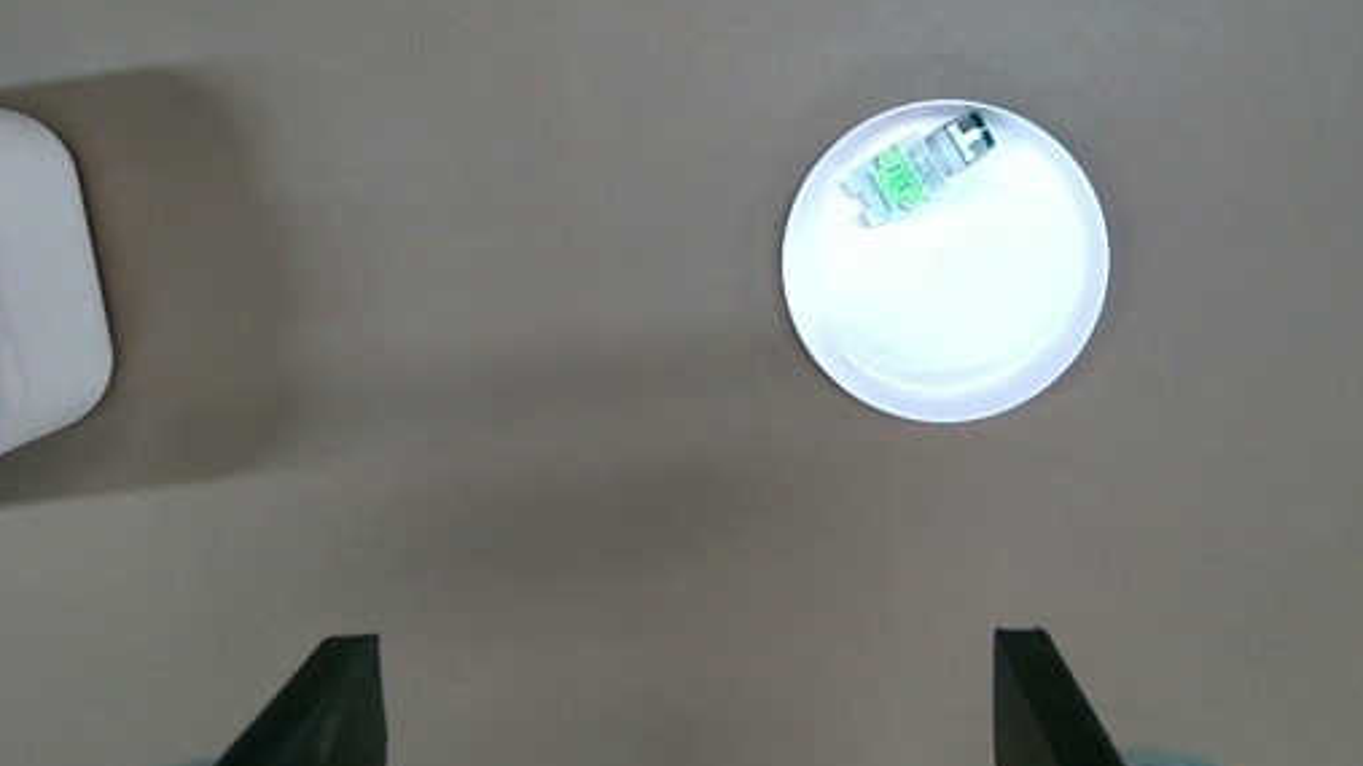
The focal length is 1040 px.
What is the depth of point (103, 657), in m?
0.67
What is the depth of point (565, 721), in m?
0.65
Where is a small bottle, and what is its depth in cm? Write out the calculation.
Location: (907, 176)
Opposite edges: (862, 202), (988, 130)
Apparent size = √((988 - 862)² + (202 - 130)²) = 145 px
Physical size ≈ 8.0 cm
Depth = focal length × physical size / apparent size = 1040 × 8.0 / 145 = 57.4 cm
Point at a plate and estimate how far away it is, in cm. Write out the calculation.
Location: (950, 310)
Opposite edges: (783, 260), (1108, 260)
Apparent size = 1108 - 783 = 325 px
Physical size ≈ 18.4 cm
Depth = focal length × physical size / apparent size = 1040 × 18.4 / 325 = 58.9 cm
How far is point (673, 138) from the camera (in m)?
0.61
